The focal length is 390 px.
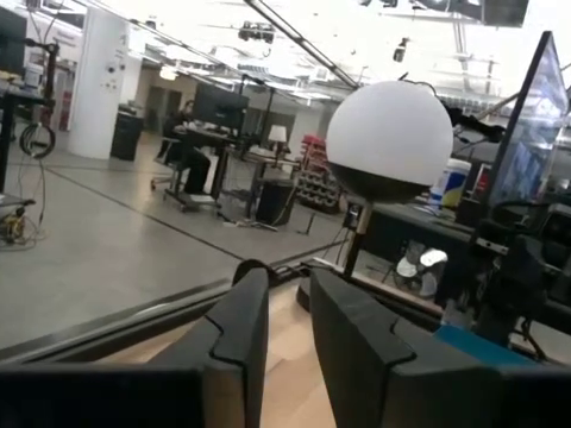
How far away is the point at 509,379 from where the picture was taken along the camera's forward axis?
36mm

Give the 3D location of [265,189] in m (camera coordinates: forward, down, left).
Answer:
(4.203, -0.265, 0.222)

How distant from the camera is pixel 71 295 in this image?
6.331 feet

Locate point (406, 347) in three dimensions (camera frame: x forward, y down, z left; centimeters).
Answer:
(6.4, 2.2, -2.0)

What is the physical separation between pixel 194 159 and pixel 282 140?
1.142 m

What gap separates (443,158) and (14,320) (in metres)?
1.870

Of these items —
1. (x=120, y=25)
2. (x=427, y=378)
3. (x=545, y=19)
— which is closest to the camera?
(x=427, y=378)

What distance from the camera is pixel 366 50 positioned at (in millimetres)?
4648

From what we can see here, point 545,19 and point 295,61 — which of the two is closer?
point 545,19

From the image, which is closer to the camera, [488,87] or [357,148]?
[357,148]

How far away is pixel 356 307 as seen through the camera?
0.265 feet

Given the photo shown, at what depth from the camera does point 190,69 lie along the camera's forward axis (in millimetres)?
5099

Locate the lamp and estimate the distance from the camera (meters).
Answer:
(390, 136), 0.622 meters

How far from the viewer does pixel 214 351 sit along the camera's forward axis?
61 millimetres

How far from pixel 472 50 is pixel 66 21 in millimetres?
4715

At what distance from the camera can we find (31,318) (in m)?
1.672

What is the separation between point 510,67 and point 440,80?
706 millimetres

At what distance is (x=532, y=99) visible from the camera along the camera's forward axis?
1.051 meters
